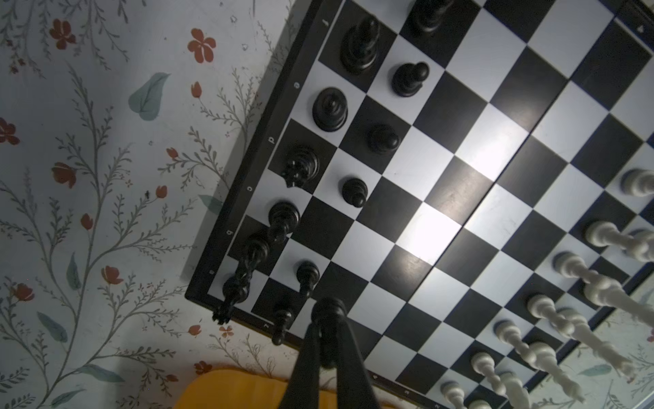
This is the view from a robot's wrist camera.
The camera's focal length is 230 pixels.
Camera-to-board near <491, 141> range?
5.4 inches
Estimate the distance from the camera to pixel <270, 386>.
7.7 inches
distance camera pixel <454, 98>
5.2 inches
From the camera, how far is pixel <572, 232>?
6.0 inches
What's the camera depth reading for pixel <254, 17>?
5.3 inches
